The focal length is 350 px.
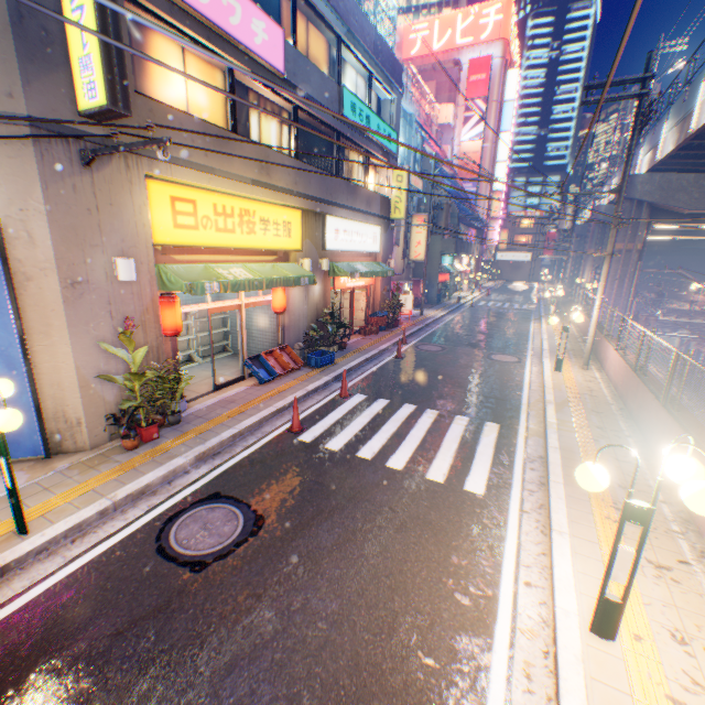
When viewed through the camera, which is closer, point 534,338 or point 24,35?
point 24,35

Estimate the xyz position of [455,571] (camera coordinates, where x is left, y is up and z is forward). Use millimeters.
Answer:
(-1399, -2971, 4789)

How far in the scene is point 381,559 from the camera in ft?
16.2

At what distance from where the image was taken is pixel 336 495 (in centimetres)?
623

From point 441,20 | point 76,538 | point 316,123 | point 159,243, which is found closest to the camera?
point 76,538

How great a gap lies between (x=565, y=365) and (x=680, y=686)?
11.8 meters

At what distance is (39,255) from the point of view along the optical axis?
5.94 meters

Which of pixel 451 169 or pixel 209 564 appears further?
pixel 451 169

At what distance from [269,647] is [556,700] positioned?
2.87 m

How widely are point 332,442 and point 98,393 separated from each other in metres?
4.82

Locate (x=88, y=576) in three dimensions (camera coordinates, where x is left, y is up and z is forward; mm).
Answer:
(3403, -2892, 4547)

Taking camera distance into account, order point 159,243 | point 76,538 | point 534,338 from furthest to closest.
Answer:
point 534,338
point 159,243
point 76,538

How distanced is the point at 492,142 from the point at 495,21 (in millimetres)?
12773

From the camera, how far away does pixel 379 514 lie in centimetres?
579

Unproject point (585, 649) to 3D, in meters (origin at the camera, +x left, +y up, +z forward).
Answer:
(-2.43, -3.09, 3.67)

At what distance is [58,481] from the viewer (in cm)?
603

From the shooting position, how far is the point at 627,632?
12.6 ft

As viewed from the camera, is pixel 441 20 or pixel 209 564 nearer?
pixel 209 564

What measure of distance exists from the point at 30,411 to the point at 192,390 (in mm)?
3995

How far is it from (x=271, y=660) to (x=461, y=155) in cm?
5276

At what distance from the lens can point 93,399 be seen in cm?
688

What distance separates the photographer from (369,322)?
733 inches

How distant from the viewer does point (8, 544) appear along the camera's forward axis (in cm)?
473
